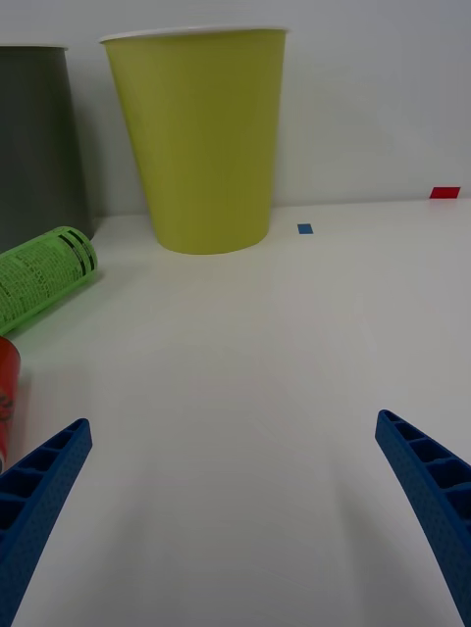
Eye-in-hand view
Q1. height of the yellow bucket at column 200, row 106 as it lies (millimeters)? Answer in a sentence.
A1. The yellow bucket at column 200, row 106 stands 225 mm high.

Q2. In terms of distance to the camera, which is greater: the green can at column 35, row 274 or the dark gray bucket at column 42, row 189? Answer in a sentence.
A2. Comparing how far the green can at column 35, row 274 and the dark gray bucket at column 42, row 189 are from the camera, the farther is the dark gray bucket.

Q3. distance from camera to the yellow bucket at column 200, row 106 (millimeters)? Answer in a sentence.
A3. The yellow bucket at column 200, row 106 has a depth from the camera of 381 mm.

